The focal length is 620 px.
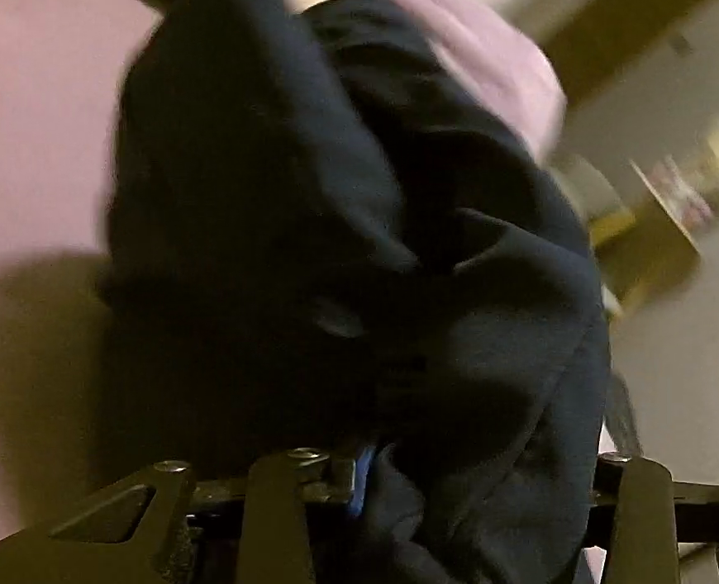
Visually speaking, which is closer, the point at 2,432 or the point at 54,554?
the point at 54,554

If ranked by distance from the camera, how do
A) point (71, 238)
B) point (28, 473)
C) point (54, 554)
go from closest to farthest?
point (54, 554), point (28, 473), point (71, 238)

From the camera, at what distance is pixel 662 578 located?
0.201 feet

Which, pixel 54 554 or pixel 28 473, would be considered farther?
pixel 28 473

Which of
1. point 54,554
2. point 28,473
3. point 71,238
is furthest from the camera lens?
point 71,238

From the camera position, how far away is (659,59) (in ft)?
9.595

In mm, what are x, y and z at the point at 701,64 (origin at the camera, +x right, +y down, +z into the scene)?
(1721, -1189, 2664)

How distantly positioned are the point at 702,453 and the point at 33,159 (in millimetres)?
2170

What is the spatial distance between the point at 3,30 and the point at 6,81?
0.072 m

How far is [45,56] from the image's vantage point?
0.449 metres

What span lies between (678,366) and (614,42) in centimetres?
218.0

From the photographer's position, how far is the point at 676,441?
77.90 inches

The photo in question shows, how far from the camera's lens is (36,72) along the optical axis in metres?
0.432

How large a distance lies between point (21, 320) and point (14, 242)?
5.7 centimetres

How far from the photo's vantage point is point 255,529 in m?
0.080

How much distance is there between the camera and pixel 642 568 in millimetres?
64

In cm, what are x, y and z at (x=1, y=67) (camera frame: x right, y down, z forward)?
(-28.9, -17.1, 40.4)

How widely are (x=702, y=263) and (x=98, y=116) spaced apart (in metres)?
2.364

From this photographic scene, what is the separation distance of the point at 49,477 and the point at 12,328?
84 millimetres

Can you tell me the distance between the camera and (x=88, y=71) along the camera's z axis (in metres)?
0.483

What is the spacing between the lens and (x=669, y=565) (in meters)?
0.063

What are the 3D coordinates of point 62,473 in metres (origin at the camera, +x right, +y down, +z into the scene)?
(-0.142, 0.084, 0.257)
